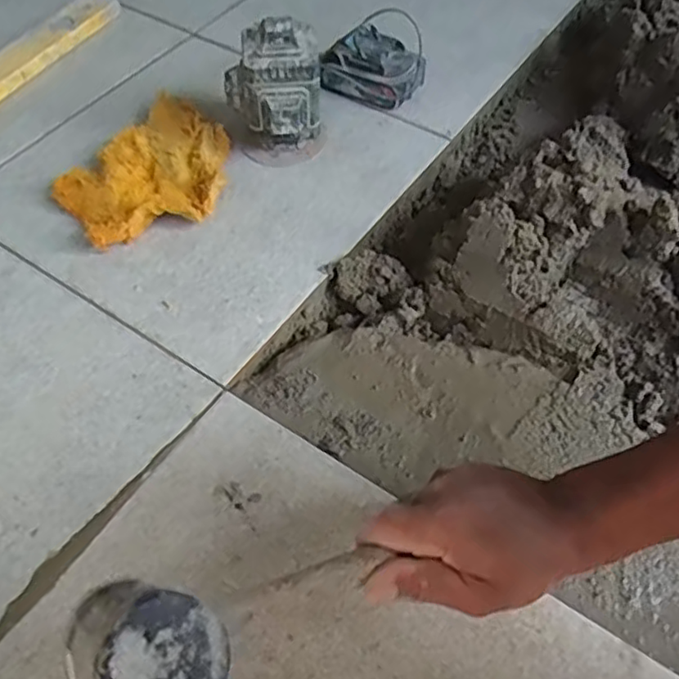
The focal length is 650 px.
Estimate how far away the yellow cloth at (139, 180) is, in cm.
70.1
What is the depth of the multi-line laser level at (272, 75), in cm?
69.6
